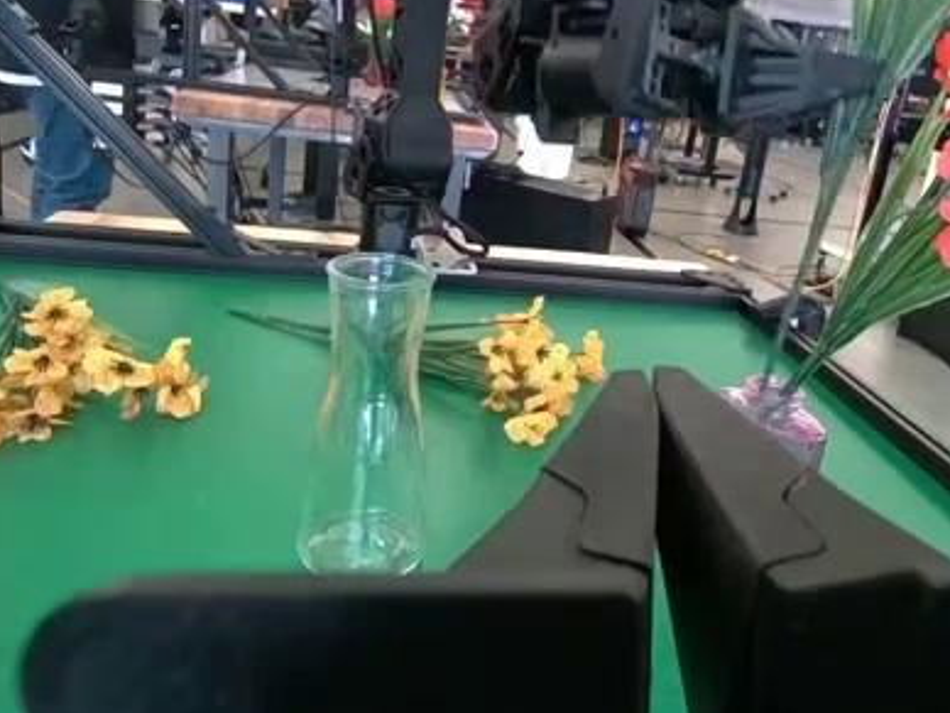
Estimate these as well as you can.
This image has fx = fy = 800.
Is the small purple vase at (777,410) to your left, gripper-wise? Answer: no
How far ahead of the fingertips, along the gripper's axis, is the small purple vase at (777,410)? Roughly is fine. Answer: 11 in
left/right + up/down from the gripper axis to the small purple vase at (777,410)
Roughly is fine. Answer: right: 4 in, down: 6 in
